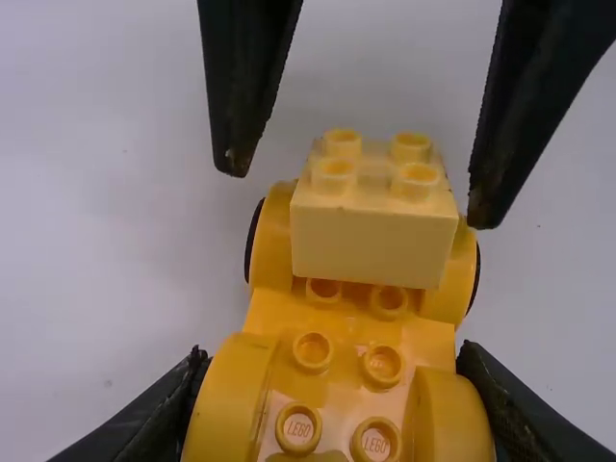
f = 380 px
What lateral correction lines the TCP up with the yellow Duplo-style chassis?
Right 0.5 in

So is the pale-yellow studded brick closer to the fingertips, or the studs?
The studs

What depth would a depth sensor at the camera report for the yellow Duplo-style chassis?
3.6 in

